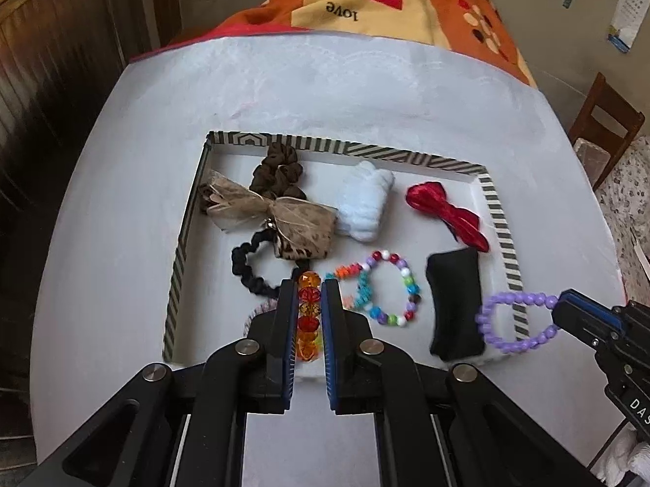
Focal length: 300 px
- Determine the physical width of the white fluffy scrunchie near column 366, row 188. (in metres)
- 0.043 metres.
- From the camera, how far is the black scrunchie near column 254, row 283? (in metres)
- 0.245 metres.
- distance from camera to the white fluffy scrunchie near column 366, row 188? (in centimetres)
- 27.7 centimetres.
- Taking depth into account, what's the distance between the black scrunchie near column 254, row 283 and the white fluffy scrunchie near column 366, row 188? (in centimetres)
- 13.2 centimetres.
